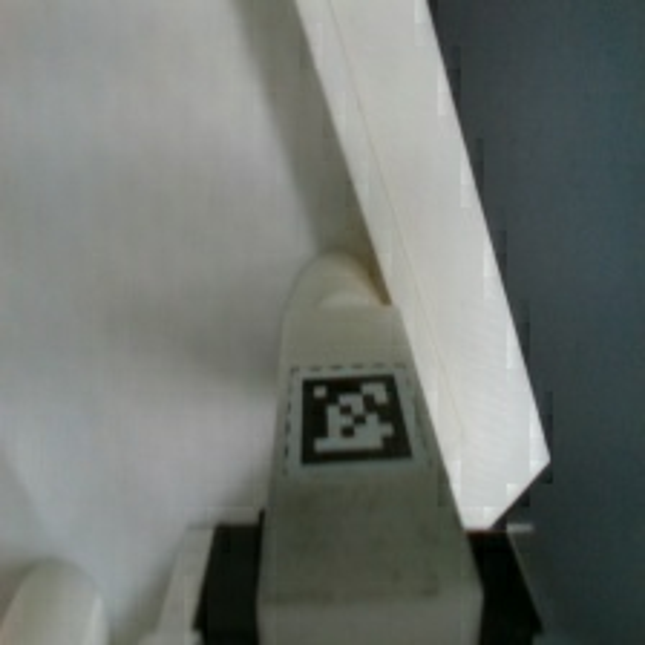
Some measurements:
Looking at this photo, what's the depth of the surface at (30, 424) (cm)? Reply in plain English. 14.7 centimeters from the camera.
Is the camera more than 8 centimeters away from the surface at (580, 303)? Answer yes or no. yes
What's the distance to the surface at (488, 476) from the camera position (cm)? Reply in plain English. 13.3 centimeters from the camera.
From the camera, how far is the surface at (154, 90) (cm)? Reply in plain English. I'd estimate 13.2 centimeters.
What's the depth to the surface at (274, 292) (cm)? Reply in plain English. Roughly 14.5 centimeters from the viewpoint.
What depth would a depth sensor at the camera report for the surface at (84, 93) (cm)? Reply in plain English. The surface at (84, 93) sits about 13.1 centimeters away.
